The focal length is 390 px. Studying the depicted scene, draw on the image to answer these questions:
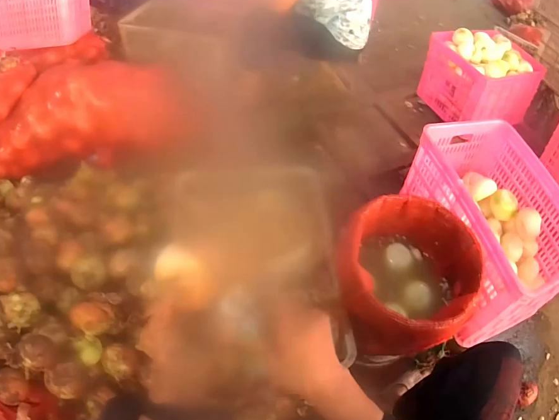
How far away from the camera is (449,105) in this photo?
134.4cm

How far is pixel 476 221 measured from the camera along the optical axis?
0.785 meters

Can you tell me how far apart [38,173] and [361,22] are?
4.197ft

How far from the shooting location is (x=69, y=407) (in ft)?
2.118

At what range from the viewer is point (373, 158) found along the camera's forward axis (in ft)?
4.418

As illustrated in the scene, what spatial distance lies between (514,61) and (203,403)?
148.0 centimetres

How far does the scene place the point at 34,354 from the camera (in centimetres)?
62.0

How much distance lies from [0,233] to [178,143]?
2.479ft

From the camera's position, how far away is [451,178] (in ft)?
2.781

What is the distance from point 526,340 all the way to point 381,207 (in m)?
0.766

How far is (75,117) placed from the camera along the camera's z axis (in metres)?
1.097

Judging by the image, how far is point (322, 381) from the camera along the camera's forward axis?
1.362 feet

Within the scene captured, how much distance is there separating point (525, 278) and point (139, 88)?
4.371 feet

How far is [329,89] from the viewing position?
1.519m

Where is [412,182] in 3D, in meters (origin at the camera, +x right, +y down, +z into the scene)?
(0.367, -0.066, 1.015)

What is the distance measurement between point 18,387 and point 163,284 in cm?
51.2

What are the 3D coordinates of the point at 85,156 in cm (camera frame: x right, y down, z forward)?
(-64.4, -16.7, 117.1)

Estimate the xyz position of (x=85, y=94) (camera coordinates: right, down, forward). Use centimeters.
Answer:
(-61.8, -36.2, 109.2)
